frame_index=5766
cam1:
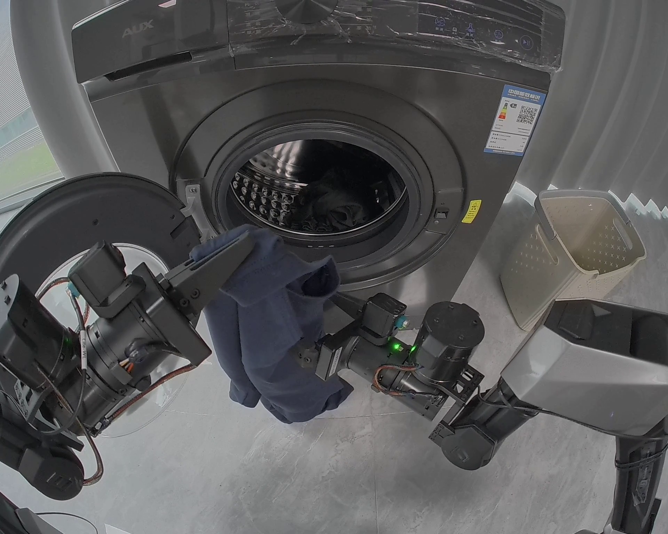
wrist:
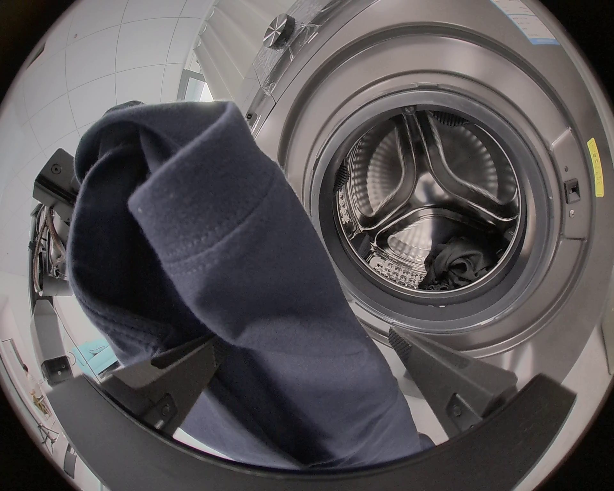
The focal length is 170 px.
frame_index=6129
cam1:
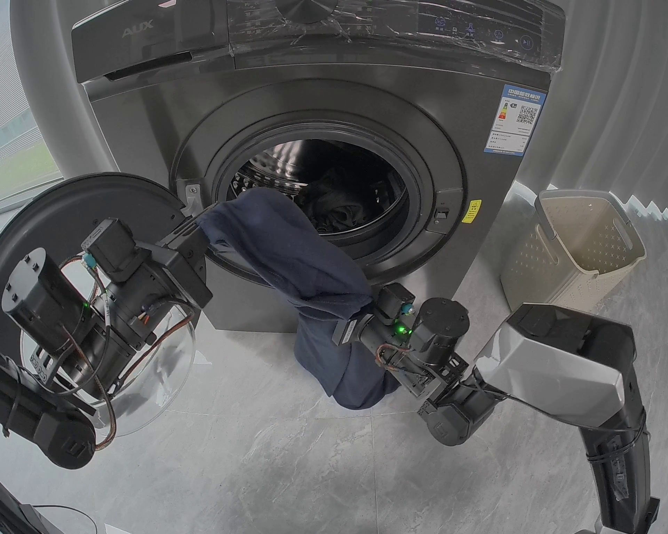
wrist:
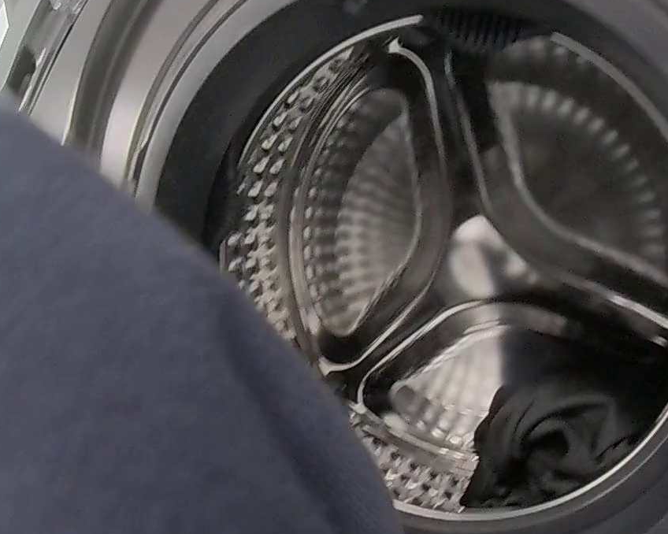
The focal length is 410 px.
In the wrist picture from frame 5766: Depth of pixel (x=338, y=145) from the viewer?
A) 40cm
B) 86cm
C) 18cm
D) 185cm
C) 18cm

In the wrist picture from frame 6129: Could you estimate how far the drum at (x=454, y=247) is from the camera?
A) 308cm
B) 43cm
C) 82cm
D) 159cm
B) 43cm

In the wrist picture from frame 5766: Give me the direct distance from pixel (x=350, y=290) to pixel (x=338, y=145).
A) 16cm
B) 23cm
B) 23cm

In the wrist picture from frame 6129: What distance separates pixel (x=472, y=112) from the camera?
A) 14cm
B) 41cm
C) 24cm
B) 41cm

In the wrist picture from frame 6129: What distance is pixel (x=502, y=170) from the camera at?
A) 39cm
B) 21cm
A) 39cm

